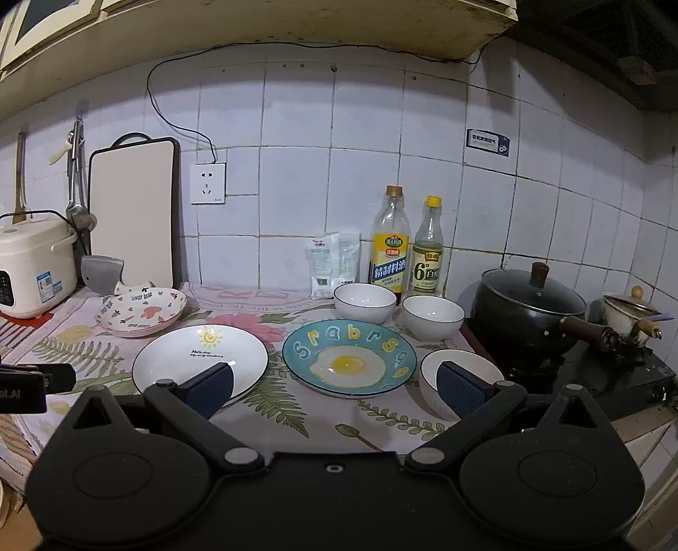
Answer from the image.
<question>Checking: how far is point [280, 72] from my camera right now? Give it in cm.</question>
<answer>55.3 centimetres</answer>
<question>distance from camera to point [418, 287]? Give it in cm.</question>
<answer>69.4 centimetres</answer>
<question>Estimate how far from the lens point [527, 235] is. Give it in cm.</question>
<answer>70.6 centimetres</answer>
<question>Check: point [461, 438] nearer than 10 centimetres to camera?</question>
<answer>Yes</answer>
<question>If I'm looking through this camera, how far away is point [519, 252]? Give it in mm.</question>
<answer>725 millimetres</answer>
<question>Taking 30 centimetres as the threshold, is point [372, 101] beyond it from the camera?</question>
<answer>Yes</answer>
